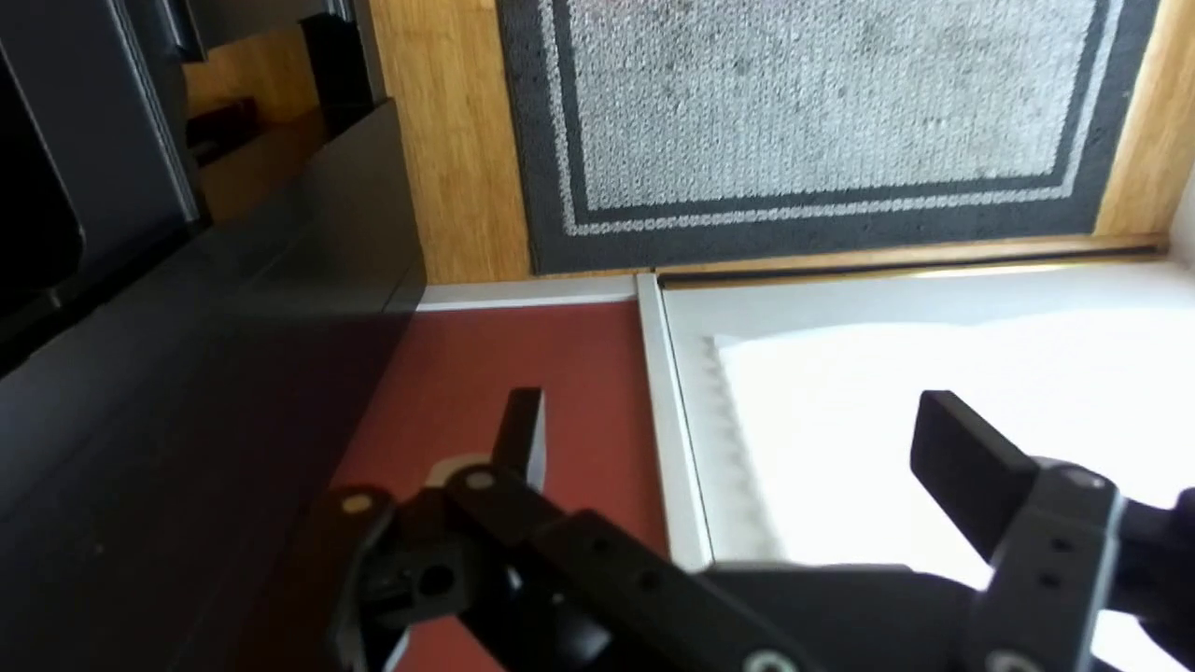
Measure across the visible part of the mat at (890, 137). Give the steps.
Real span ~ 109.1 cm
Edge pixels: (516, 137), (1120, 137)
Span in pixels = 1120 - 516 = 604 px
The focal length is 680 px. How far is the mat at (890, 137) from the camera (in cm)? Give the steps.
Distance from the camera = focal length * real span / span in pixels = 680 * 109.1 / 604 = 122.8 cm
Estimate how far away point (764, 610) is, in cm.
8.8
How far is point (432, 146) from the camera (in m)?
1.283
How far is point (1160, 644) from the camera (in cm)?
11.3
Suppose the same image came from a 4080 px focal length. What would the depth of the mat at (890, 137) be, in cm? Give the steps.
Distance from the camera = focal length * real span / span in pixels = 4080 * 109.1 / 604 = 737.0 cm
